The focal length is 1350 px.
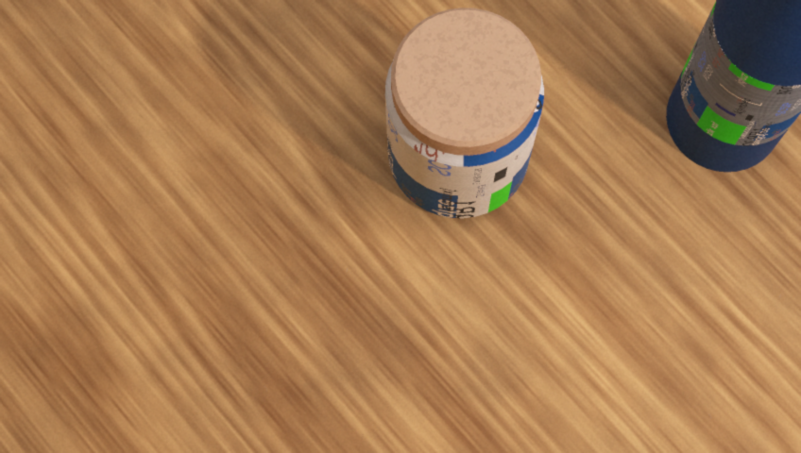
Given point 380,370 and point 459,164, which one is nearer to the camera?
point 459,164

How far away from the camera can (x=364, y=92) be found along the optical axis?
0.708m

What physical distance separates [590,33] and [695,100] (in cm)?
9.3

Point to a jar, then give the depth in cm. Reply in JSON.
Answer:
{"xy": [462, 111], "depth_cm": 59.2}

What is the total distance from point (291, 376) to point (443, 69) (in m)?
0.175

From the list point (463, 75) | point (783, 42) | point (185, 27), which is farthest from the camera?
point (185, 27)

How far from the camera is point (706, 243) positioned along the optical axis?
683 mm

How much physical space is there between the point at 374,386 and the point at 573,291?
4.36 inches

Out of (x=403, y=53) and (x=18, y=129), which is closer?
(x=403, y=53)

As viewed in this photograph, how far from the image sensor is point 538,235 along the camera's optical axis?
685mm

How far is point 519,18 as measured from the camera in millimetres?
719

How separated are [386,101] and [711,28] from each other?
148mm

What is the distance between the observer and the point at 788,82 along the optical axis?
580mm

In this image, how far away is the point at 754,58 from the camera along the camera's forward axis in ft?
1.869

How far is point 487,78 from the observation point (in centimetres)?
59.6

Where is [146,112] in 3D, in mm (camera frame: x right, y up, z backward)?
(-133, 60, -706)

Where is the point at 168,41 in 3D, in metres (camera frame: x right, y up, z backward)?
(-0.123, 0.099, -0.717)

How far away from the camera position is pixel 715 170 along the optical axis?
2.274ft
